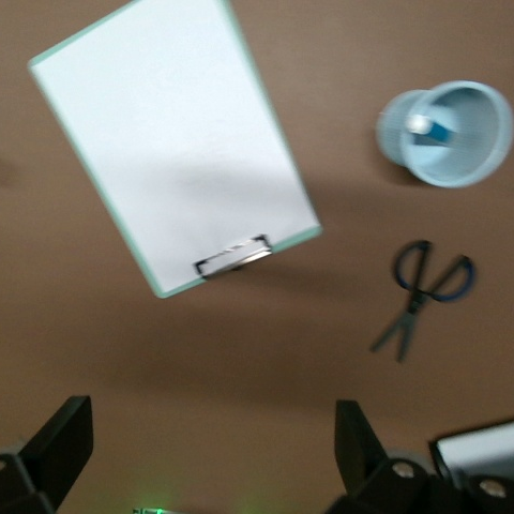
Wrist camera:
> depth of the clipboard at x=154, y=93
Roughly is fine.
0.46 m
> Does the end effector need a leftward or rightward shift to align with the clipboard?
Left
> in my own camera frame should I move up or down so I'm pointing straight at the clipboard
Up
